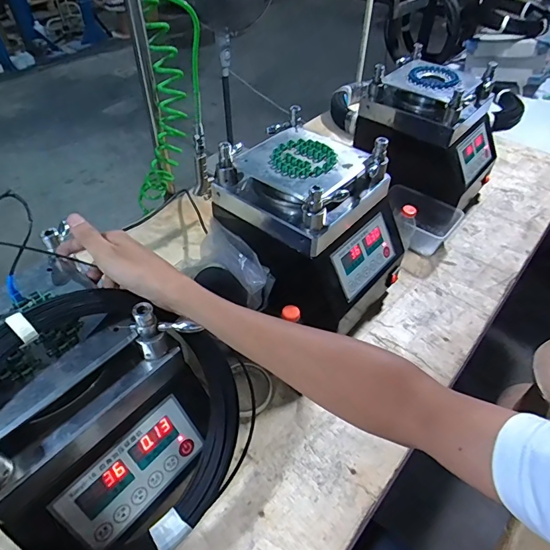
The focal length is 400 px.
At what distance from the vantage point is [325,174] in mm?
621

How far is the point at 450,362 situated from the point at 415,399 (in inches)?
16.02

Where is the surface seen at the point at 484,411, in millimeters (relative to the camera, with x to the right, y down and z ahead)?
(168, 110, 326)

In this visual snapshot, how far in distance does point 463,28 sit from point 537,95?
37.3cm

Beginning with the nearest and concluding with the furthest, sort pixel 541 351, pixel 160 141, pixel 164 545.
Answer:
pixel 164 545, pixel 160 141, pixel 541 351

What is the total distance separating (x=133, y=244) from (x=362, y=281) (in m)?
0.39

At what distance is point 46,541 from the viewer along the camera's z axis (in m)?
0.38

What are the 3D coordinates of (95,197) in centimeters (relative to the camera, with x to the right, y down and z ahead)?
(-100.1, -42.9, 224.9)

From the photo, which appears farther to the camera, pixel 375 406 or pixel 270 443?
pixel 270 443

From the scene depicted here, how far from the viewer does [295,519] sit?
53.4 centimetres

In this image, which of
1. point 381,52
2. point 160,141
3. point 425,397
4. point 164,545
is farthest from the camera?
point 381,52

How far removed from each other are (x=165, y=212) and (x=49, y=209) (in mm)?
1427

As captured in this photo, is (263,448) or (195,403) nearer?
(195,403)

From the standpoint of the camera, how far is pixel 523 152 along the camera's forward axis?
115.7 centimetres

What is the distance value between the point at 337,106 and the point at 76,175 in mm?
1884

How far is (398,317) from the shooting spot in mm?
771

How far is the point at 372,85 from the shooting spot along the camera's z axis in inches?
34.19

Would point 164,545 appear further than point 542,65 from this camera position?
No

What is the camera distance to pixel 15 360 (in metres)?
0.38

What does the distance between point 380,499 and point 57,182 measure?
2550 millimetres

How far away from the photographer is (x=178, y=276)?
399 millimetres

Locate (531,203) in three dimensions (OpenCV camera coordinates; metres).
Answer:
(0.638, -0.179, 1.004)

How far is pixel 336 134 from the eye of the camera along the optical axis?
48.97 inches
